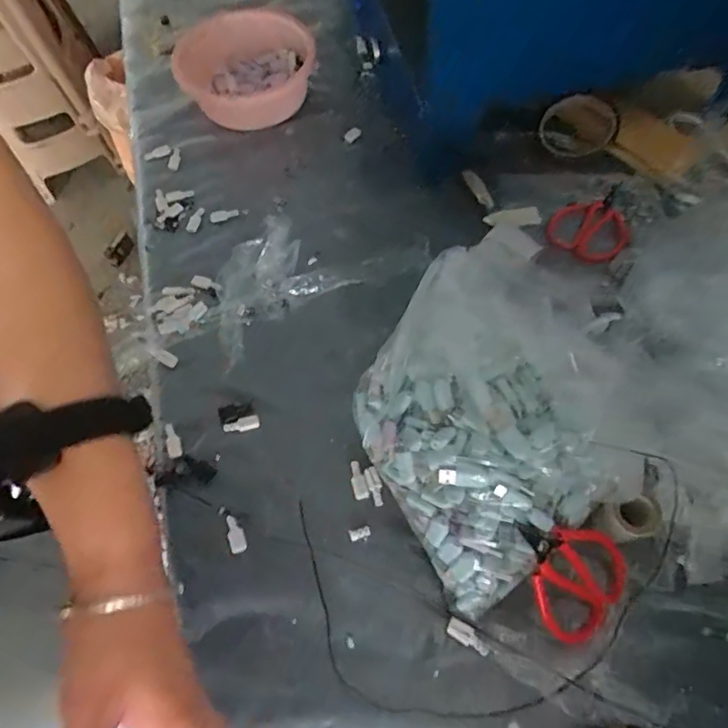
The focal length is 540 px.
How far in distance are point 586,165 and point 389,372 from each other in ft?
1.27

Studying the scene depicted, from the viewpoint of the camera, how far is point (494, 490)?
0.39 metres

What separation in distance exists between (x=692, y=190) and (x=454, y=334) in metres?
0.36

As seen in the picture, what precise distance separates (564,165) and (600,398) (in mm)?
347

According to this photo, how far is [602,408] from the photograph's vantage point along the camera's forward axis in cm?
42.5

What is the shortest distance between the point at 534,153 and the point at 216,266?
0.41 m

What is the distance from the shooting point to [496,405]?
40.8 centimetres

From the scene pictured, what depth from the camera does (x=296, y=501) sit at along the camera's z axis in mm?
472

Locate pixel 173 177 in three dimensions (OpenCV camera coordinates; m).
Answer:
(-0.232, -0.226, 0.657)

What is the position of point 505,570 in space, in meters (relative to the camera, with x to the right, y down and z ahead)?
(0.104, 0.152, 0.397)

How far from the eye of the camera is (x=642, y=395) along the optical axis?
41.4 cm

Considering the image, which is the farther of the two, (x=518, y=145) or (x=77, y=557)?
(x=518, y=145)

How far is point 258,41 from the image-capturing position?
733 mm

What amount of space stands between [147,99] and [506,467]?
65.8cm

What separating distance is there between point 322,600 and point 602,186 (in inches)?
21.36

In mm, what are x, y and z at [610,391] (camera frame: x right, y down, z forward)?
(192, 21, 422)

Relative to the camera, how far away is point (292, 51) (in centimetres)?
69.6

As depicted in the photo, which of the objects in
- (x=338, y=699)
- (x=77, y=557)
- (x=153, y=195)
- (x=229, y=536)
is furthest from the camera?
(x=153, y=195)

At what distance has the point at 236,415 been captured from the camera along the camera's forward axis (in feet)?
1.67

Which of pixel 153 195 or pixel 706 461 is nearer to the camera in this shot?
pixel 706 461

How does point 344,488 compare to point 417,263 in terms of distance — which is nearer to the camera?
point 344,488

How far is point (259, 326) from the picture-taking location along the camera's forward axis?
550 mm

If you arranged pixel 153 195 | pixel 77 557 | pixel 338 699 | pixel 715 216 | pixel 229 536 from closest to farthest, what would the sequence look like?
pixel 77 557, pixel 338 699, pixel 229 536, pixel 715 216, pixel 153 195
